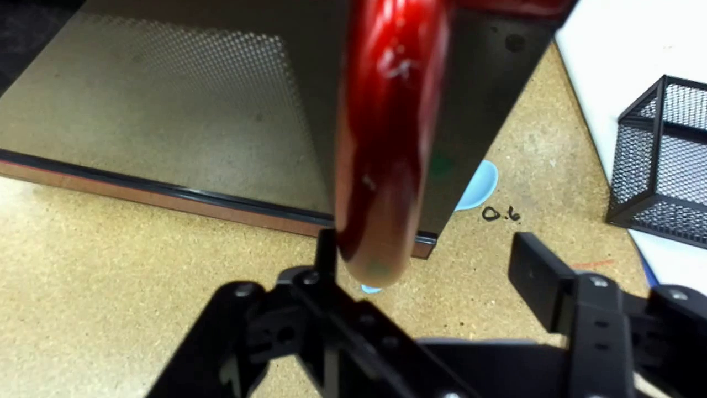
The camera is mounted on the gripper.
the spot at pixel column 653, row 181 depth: 10.5 inches.
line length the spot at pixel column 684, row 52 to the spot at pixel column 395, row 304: 13.0 inches.
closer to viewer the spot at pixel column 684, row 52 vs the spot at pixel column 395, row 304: The spot at pixel column 395, row 304.
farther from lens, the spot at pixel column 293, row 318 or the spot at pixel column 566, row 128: The spot at pixel column 566, row 128.
